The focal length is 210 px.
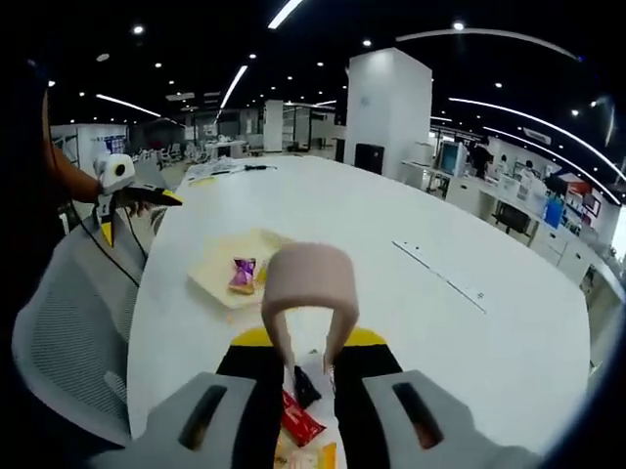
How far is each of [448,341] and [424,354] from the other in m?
0.053

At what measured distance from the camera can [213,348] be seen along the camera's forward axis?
0.221 m

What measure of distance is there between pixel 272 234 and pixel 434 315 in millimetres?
350

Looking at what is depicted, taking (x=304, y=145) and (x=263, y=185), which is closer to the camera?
(x=263, y=185)

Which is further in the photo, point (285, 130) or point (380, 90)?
point (285, 130)

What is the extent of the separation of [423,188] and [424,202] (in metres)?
2.926

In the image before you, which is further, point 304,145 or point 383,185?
point 304,145

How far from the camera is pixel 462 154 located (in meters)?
1.684

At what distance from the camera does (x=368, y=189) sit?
3.020ft

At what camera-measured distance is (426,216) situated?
66.3 cm

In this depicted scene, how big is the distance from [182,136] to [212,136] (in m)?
1.151

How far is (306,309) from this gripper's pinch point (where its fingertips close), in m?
0.179

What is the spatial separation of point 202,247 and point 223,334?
0.248 meters

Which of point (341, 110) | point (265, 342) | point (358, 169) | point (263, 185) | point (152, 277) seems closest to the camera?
point (265, 342)

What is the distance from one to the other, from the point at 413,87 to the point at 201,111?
6428mm

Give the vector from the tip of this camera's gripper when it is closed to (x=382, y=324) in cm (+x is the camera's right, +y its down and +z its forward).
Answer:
(9.6, 7.3, 14.4)

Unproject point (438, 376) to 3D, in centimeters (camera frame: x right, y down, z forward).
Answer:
(16.6, 18.0, 18.2)

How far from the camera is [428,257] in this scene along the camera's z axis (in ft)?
1.409

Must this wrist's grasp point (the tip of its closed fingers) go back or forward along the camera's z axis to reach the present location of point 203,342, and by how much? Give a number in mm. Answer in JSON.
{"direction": "forward", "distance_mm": 99}

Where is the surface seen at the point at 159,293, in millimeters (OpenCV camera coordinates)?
(-269, 101, 290)

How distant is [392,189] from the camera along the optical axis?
38.13 inches

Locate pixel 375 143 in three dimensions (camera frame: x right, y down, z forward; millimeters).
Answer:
(984, -1426, 2790)

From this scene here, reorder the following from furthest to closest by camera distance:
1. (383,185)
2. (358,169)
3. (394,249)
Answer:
(358,169), (383,185), (394,249)

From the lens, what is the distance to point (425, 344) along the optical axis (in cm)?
23.3

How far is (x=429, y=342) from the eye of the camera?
23.5cm

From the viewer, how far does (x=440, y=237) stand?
52.3 cm

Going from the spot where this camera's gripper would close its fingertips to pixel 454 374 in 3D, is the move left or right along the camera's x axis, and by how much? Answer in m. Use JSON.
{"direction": "right", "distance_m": 0.181}
